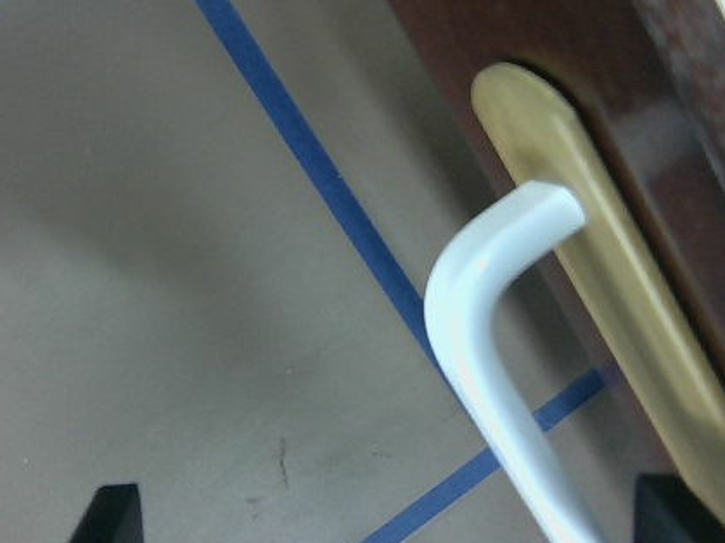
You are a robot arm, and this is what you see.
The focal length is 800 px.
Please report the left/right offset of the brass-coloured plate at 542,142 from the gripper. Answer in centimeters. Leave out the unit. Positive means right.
2.9
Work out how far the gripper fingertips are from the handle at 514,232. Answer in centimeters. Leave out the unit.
6.0
